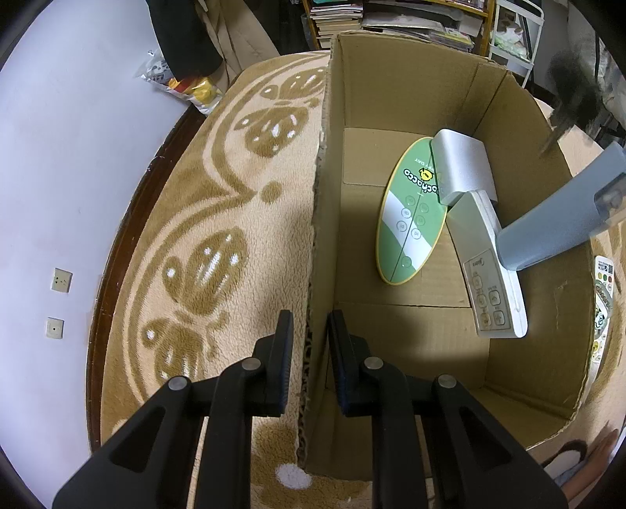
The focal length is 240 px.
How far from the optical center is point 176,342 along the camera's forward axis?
0.212 metres

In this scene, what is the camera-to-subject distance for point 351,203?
19.7 cm

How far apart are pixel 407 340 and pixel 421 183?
126mm

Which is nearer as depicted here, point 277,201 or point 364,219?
point 364,219

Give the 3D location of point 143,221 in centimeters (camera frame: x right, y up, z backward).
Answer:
(-75.0, 15.5, -89.9)

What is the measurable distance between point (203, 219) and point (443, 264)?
0.795 feet

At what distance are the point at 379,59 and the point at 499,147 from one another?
4.75 inches

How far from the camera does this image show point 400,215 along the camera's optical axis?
176 mm

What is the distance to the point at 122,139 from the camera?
0.669 metres

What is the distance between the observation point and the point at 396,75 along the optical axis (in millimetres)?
141

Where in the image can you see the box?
(318, 219)

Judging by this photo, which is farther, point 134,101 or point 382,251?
point 134,101

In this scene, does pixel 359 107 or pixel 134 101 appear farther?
pixel 134 101

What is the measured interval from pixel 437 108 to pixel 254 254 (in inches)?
8.46

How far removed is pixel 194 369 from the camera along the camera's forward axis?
0.648 ft

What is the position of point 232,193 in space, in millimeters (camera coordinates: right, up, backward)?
(-83, 68, -249)

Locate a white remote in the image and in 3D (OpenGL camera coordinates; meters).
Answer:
(490, 266), at (0.122, -0.007, -0.130)

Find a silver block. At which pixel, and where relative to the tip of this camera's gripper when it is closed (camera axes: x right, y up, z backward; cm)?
[462, 168], offset (12.2, 10.5, -2.5)

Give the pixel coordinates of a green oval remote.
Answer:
(411, 215)

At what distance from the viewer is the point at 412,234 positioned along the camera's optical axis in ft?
0.565

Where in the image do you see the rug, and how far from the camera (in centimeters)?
(188, 219), 25.6 centimeters

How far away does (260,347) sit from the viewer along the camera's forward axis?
0.092 metres
